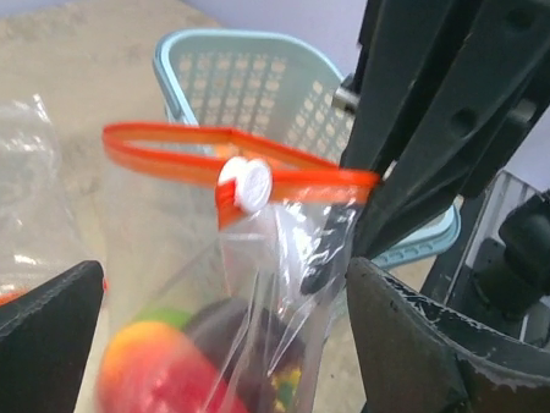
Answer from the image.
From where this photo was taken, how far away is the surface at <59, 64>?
Around 639 millimeters.

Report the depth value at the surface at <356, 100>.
216 millimeters.

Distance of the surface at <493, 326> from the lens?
I'd say 544 millimeters.

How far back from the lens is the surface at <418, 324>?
The depth is 94 millimeters.

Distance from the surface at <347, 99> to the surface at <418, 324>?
About 143 millimeters apart.

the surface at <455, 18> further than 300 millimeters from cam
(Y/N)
N

